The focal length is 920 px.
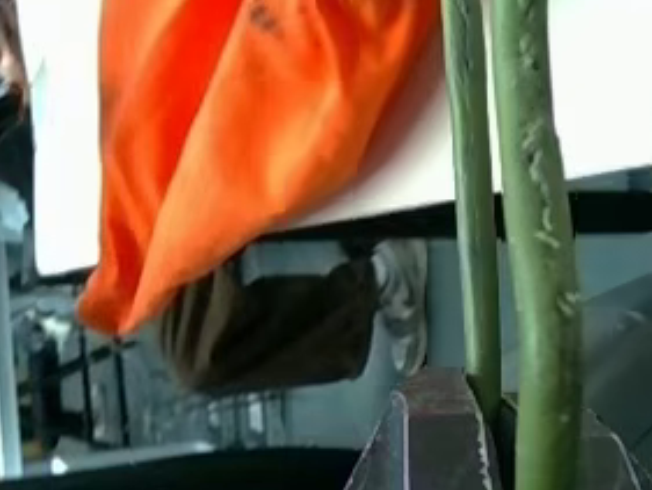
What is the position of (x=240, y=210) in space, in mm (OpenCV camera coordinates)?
(-25, -10, 276)

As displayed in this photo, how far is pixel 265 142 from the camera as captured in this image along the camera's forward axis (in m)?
0.26

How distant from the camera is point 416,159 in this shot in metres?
0.24

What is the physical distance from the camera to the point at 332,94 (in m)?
0.23

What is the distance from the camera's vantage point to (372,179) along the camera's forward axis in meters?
0.26

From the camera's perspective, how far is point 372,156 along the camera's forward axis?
0.834 feet

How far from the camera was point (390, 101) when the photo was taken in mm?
228

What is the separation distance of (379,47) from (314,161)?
40mm

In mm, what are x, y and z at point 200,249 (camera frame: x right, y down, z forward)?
(-39, 2, 299)

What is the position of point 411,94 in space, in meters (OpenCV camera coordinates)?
(0.022, -0.038, 0.237)

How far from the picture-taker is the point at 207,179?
0.899 ft

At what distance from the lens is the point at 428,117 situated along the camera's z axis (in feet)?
0.76

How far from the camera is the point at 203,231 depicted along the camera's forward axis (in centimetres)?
29.0

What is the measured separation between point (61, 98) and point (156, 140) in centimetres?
27.0
